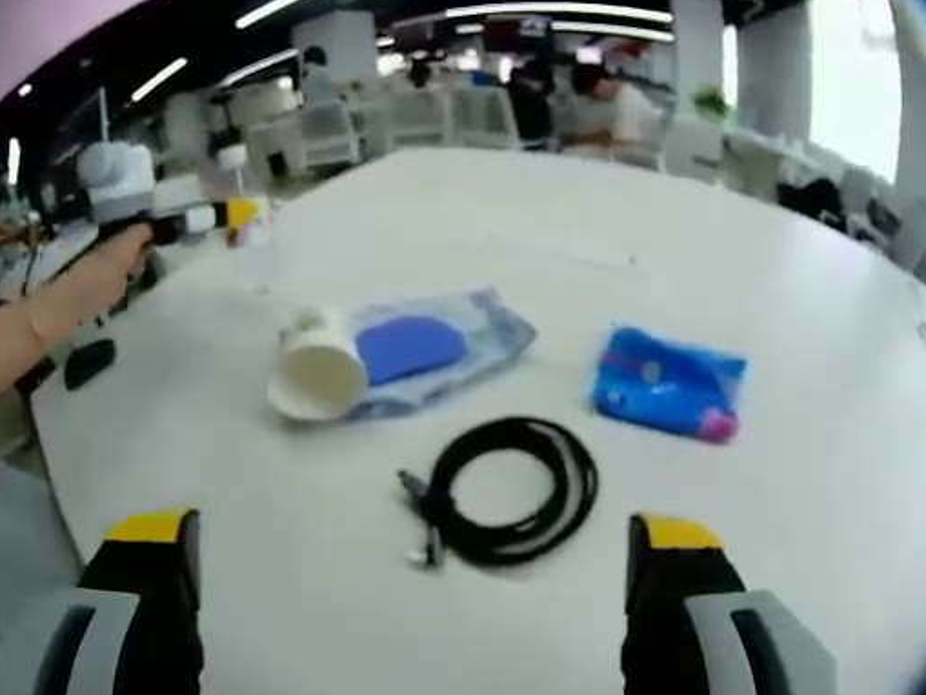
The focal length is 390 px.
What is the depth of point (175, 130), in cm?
437.7
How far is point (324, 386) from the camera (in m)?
0.277
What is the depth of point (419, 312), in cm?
37.6
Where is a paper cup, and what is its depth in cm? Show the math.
Position in the image: (319, 366)
Opposite edges: (271, 365), (364, 365)
Apparent span = 364 - 271 = 93 px
Real span ≈ 6.7 cm
Distance = focal length * real span / apparent span = 390 * 6.7 / 93 = 28.1 cm
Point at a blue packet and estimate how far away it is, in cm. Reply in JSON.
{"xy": [668, 384], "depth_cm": 25.5}
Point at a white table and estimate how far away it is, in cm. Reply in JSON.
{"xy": [681, 250], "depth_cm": 44.0}
